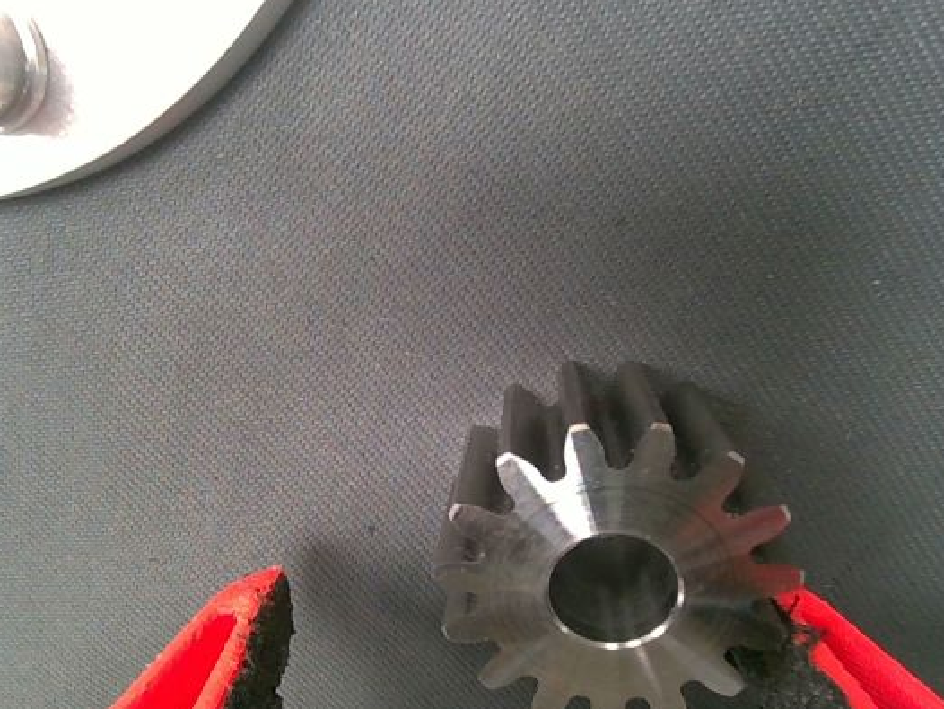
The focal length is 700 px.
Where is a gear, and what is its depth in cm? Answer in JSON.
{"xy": [596, 555], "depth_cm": 8.5}
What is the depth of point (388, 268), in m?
0.092
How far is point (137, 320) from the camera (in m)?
0.098
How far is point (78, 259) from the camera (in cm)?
9.6
